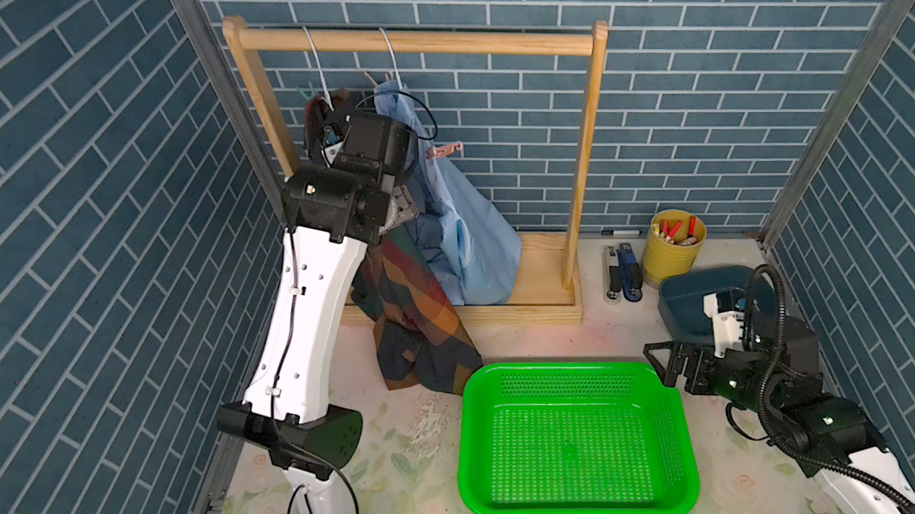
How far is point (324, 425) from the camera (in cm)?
46.9
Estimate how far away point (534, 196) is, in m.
1.171
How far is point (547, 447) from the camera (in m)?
0.897
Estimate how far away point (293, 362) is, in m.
0.454
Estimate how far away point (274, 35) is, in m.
0.697
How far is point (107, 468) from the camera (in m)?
0.681
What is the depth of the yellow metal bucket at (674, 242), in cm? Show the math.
Real span: about 16.2 cm
Opposite edges: (667, 277), (681, 207)
Span in pixels = sqrt((681 - 667)^2 + (277 - 207)^2) = 71 px
Focal length: about 490 px
Distance from the camera = focal length * real span / span in pixels = 490 * 16.2 / 71 = 111.8 cm
